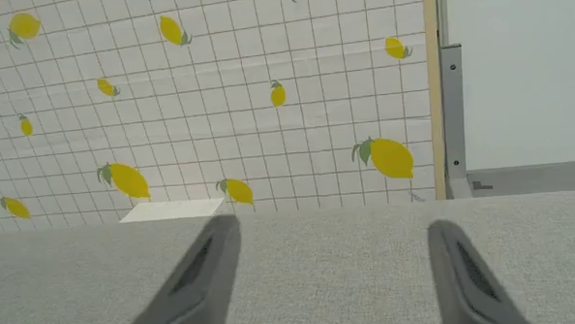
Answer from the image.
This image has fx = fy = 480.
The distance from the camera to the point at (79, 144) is 110 cm.
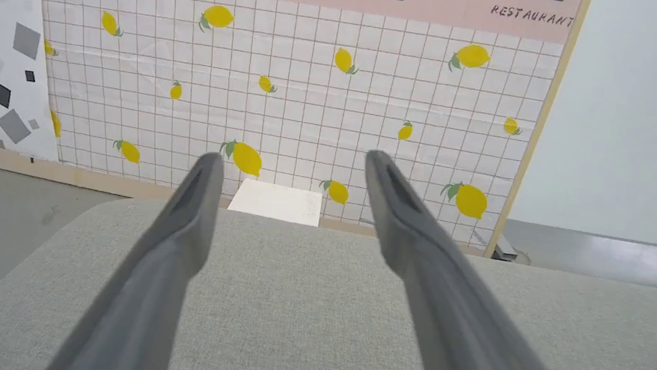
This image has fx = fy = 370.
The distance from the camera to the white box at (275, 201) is 94 cm.
